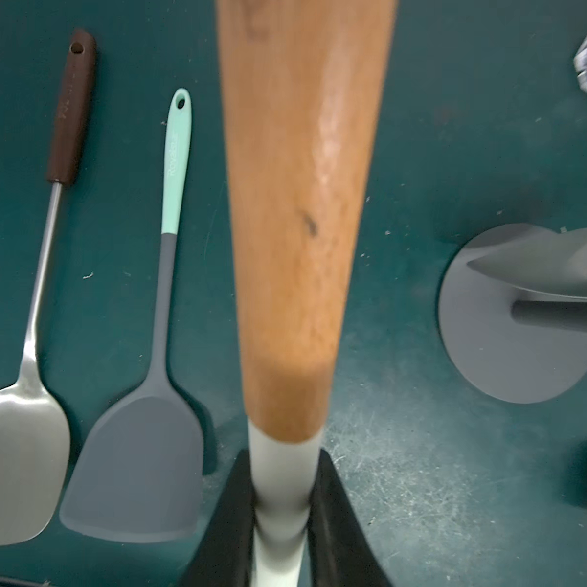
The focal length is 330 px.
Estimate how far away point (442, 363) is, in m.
0.271
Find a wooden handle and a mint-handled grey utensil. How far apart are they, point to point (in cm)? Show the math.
Wooden handle: at (72, 111), depth ≈ 25.7 cm
Mint-handled grey utensil: at (134, 487), depth ≈ 24.4 cm
Offset in the image plane ≈ 27.4 cm
Depth offset = 25.7 - 24.4 = 1.3 cm
Total distance = √(offset in the image plane² + depth offset²) = √(27.4² + 1.3²) = 27.4 cm
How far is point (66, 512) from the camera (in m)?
0.230
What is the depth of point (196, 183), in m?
0.273
